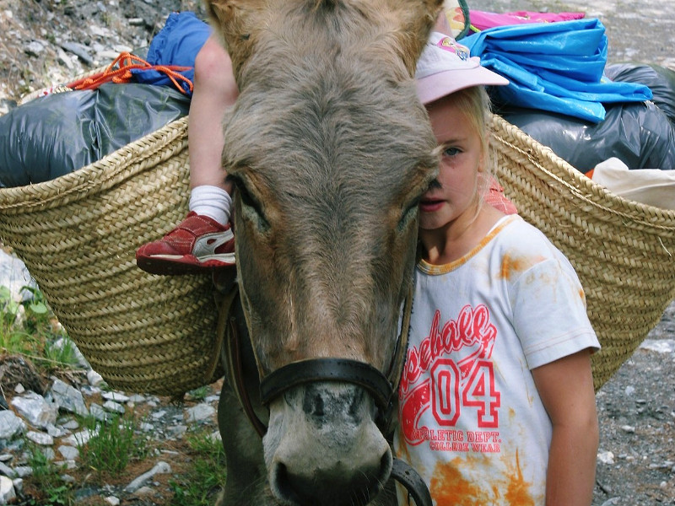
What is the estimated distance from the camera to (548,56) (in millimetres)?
3230

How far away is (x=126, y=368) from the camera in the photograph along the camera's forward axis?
3.26 metres

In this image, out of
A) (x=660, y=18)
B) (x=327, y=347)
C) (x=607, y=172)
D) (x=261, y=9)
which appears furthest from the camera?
(x=660, y=18)

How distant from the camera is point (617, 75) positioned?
13.8 feet

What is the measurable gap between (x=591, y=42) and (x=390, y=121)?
1.49 metres

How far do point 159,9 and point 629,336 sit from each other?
7131mm

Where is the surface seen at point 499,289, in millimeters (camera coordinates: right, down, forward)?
(505, 114, 2412)

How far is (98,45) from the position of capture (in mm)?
7926

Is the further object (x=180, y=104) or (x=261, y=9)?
(x=180, y=104)

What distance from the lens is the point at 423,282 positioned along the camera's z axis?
2613 millimetres

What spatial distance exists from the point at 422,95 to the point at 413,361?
88 centimetres

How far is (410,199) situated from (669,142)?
177cm

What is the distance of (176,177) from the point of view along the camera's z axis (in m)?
3.02

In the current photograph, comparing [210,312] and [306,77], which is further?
[210,312]

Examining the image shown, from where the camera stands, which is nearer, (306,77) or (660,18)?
(306,77)

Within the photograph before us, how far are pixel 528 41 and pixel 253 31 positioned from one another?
4.24 ft

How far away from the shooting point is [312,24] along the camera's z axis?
94.5 inches

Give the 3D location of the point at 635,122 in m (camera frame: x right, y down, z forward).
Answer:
(1.28, -0.56, 3.34)

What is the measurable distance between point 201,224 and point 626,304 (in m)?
1.70

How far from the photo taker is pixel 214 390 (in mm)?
5289

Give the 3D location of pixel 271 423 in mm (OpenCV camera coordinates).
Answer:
(-190, 490, 2225)

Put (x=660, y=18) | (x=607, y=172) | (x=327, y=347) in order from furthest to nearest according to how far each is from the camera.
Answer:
(x=660, y=18) > (x=607, y=172) > (x=327, y=347)

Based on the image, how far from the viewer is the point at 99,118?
325 centimetres
